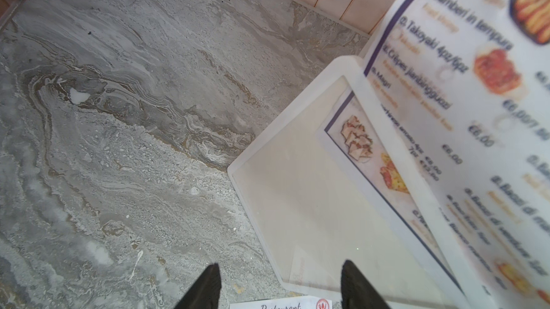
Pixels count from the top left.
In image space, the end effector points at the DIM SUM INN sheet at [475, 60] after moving up.
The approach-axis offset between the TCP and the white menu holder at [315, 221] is 3.1 inches.
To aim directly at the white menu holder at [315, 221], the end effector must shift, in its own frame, down.
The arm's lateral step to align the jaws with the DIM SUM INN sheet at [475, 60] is 3.2 inches to the right.
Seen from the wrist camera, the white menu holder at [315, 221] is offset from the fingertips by 1.2 inches to the right.
